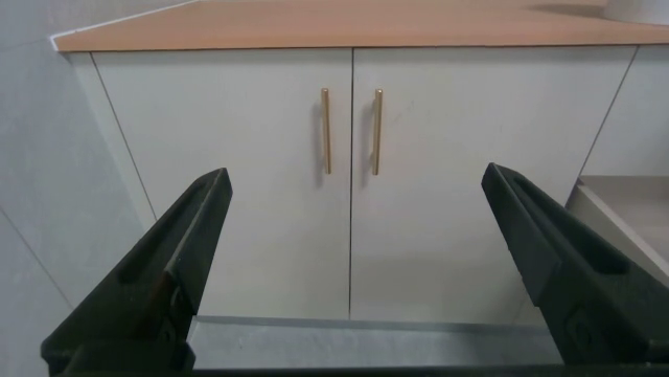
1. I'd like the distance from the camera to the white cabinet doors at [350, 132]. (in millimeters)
564 millimeters
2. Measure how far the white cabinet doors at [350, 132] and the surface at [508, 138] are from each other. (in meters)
0.260 meters
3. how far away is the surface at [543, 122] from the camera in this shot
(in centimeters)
53.8 centimeters
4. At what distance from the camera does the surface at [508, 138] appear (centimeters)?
55.8 centimeters
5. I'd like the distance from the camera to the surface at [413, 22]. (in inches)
21.0 inches
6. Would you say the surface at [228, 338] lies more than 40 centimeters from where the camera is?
yes
